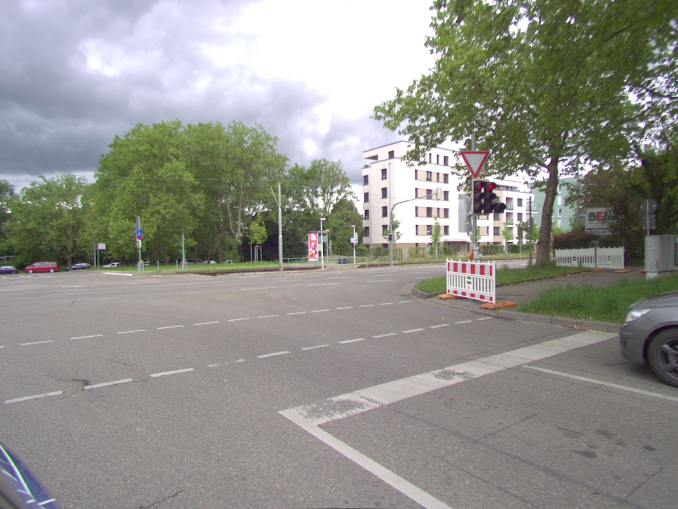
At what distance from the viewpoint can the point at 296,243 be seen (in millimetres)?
65128

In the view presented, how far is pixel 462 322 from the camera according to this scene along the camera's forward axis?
8.40 meters

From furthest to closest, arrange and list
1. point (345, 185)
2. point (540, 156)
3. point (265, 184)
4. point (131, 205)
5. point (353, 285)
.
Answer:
point (345, 185), point (265, 184), point (131, 205), point (540, 156), point (353, 285)

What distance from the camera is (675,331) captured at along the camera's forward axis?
4351mm

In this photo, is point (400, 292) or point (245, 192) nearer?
point (400, 292)

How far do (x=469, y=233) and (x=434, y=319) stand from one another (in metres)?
70.4

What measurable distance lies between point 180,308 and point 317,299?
3790mm

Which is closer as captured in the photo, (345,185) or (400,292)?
(400,292)

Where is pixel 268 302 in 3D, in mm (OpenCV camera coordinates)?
(-2026, 1342, 12274)

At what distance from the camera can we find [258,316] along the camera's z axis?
374 inches

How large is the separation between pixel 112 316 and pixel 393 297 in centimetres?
757

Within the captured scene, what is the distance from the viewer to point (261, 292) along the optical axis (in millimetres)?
15195

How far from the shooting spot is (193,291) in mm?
16618

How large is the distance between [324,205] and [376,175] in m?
10.7

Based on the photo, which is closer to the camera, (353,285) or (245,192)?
(353,285)

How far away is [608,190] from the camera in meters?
25.3

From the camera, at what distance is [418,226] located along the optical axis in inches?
2663

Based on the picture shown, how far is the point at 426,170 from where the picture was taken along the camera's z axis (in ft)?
225

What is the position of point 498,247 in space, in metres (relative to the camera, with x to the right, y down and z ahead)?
(28.91, -1.19, 75.99)

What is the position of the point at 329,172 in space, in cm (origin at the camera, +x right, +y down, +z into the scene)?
(-134, -1161, 6166)

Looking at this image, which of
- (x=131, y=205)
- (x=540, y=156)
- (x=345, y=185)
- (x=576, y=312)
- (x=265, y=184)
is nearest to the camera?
(x=576, y=312)

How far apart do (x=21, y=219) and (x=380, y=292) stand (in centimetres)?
7901

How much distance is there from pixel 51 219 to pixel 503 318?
87.1 metres
